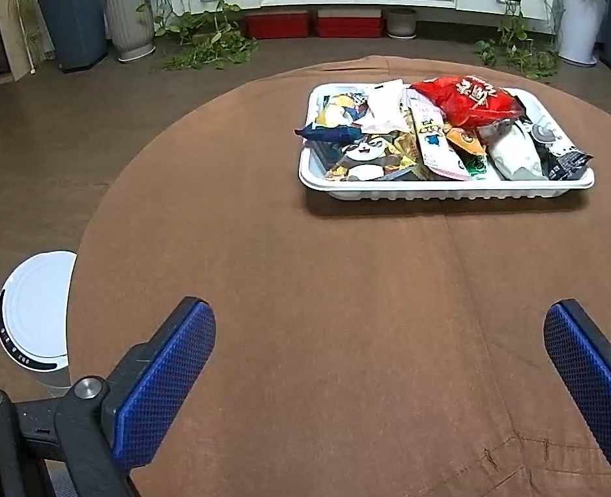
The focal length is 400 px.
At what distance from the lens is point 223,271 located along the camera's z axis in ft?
1.16

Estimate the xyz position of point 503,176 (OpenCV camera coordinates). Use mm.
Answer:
(198, -70, 366)

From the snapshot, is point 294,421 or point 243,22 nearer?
point 294,421

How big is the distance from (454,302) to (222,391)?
191 mm

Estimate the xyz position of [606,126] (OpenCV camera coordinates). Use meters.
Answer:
(0.443, -0.170, 0.454)

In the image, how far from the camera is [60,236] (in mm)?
1177

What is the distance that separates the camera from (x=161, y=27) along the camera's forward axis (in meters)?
2.02

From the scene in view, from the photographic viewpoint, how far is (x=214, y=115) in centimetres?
54.2

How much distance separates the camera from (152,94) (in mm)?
1789

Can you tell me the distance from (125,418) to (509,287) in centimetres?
31.3

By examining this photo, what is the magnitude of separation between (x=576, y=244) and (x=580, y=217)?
0.139 feet

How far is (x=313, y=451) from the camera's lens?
0.24 m

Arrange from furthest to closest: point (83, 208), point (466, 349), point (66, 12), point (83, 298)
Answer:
point (66, 12) > point (83, 208) > point (83, 298) > point (466, 349)

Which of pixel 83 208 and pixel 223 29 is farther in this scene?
pixel 223 29

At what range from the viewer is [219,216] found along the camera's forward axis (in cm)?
40.0

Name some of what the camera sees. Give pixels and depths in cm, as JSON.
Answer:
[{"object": "snacks", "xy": [438, 141], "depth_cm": 38.2}, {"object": "white tray", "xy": [447, 191], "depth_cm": 34.2}, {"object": "round table", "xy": [391, 325], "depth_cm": 30.0}]

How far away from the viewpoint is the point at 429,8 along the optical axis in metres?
1.83

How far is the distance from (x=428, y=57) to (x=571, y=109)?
1532 mm
